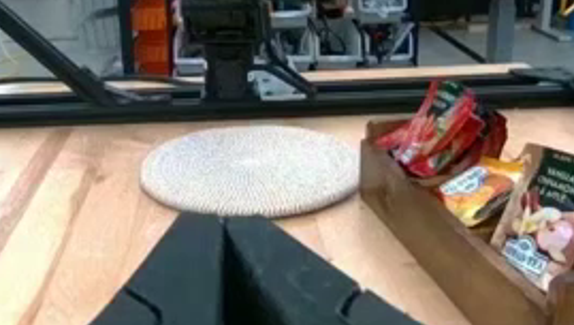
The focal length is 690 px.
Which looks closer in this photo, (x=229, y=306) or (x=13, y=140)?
(x=229, y=306)

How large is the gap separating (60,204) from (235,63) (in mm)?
276

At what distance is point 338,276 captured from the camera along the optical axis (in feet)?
0.274

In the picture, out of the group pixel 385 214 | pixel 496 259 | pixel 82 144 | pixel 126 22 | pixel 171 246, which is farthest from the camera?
pixel 126 22

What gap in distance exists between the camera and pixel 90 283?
1.488 ft

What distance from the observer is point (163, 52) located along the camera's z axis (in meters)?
2.480

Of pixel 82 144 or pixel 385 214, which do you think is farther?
pixel 82 144

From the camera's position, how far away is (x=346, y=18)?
2327 mm

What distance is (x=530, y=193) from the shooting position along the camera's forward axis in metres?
0.413

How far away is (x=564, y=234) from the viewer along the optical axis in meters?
0.381

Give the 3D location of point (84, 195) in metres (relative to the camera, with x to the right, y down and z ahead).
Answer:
(-0.173, 0.029, 0.579)

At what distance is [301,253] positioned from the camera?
0.291 feet

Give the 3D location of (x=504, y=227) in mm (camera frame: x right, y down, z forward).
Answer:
(117, 35, 419)

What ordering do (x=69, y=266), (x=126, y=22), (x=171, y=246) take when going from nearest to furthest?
(x=171, y=246) < (x=69, y=266) < (x=126, y=22)

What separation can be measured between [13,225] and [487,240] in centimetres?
33.9

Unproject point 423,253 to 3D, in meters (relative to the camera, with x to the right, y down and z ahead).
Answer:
(0.086, 0.058, 0.484)

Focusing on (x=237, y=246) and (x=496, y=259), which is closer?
(x=237, y=246)

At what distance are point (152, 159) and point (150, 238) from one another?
0.145 meters

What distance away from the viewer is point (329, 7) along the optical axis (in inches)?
90.52

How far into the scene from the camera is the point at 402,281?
475 millimetres

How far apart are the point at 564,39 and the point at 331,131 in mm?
3350

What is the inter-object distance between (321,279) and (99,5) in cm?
288.9

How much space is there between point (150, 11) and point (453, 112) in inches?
82.19
